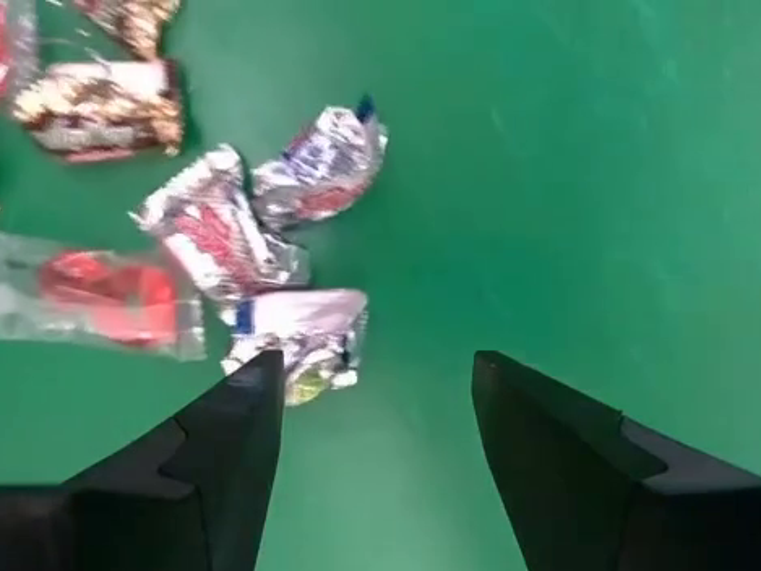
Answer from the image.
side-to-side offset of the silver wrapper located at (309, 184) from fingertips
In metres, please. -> Left: 0.020 m.
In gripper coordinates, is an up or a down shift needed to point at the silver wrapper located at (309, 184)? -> Up.
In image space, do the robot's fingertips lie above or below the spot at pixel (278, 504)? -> Above.
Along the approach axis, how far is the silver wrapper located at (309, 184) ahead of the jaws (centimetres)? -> About 5.3 cm.
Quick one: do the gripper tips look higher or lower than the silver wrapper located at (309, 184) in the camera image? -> Lower.
